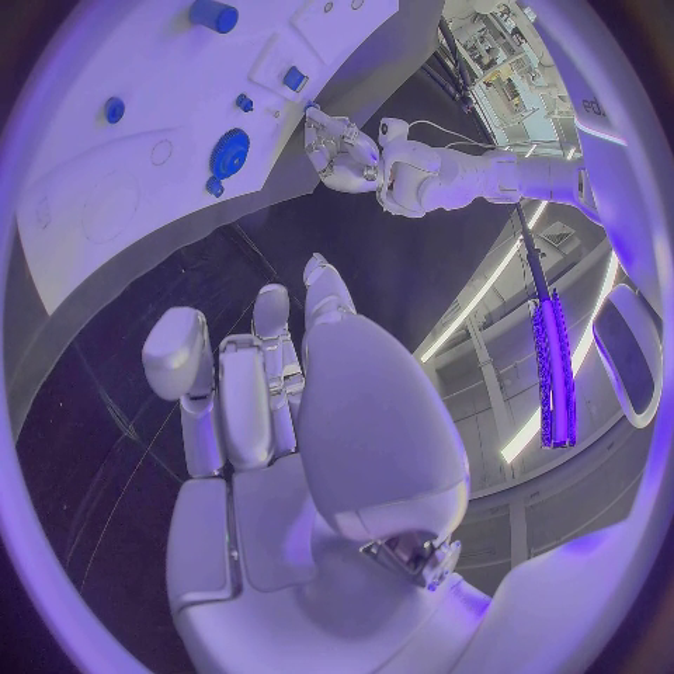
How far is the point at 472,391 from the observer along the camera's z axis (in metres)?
2.28

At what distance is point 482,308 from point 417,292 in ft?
7.50

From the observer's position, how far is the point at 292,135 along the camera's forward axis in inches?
11.22

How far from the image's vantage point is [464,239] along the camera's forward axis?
3.554 feet

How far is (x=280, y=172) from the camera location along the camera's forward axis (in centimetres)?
37.3

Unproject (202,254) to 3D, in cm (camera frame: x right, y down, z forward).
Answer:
(-51.2, -26.2, 62.9)

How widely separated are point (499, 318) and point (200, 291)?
11.936ft

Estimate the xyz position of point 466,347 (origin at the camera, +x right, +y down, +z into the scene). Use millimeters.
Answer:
(1986, 128, 2350)

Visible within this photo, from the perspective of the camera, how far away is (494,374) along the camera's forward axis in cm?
181.7

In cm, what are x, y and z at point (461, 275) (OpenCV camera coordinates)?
(96.2, -35.9, 117.8)

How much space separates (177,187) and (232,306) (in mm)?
616

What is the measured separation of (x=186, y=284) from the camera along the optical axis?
584mm

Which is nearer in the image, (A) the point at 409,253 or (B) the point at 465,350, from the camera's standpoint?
(A) the point at 409,253

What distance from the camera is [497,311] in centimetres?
235.8

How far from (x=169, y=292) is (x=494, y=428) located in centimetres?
328.7

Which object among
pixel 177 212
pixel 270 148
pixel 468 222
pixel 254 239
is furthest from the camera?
pixel 468 222

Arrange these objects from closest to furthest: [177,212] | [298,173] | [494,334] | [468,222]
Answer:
[177,212] < [298,173] < [468,222] < [494,334]

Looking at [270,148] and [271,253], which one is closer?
[270,148]

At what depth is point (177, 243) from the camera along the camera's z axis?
234 mm

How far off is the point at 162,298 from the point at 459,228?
1669 millimetres

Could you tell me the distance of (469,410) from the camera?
2.24 meters

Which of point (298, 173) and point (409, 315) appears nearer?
point (298, 173)

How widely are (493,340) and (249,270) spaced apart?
3228 mm
